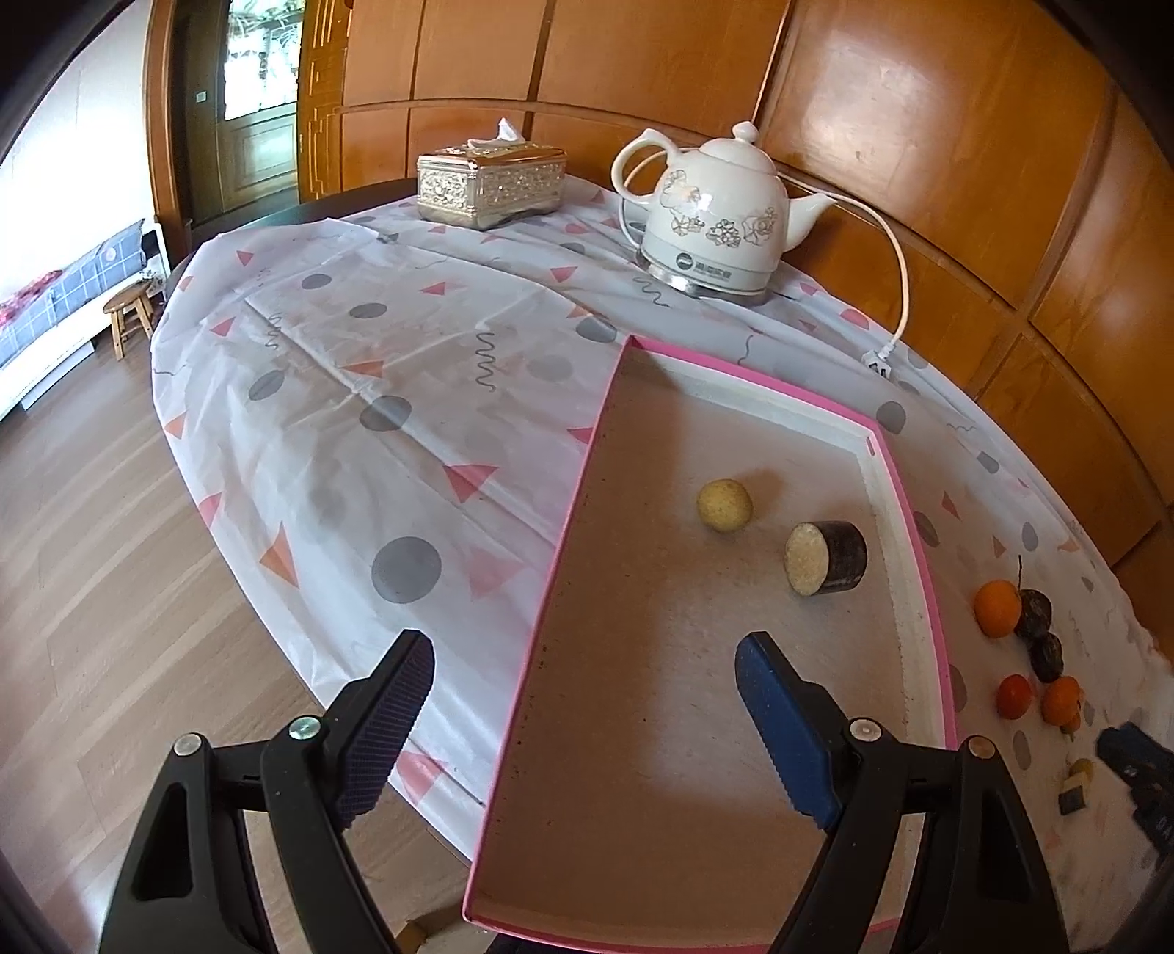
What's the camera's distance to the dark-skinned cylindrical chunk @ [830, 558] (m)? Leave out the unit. 0.17
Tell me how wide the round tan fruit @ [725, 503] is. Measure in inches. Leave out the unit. 1
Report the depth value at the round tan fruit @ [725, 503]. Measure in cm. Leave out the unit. 20
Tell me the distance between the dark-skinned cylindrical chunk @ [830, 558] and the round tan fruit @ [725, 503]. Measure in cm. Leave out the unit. 5
